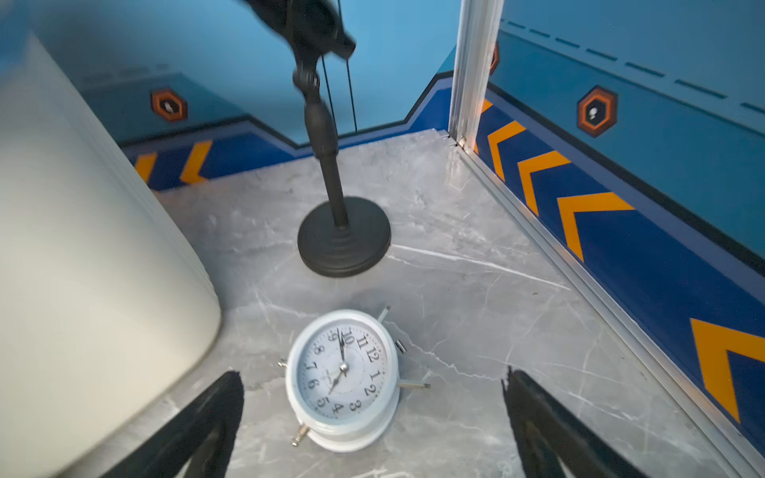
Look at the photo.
The white alarm clock: how far in front of the fingers, along the direction the hand points in millimeters? A rough figure will do. Reply in plain English.
Answer: 66mm ahead.
State the lateral offset of the white alarm clock with respect to the gripper tips. Measure in millimeters. A rough figure will do. Reply in plain English.
Answer: It's 20mm to the left.
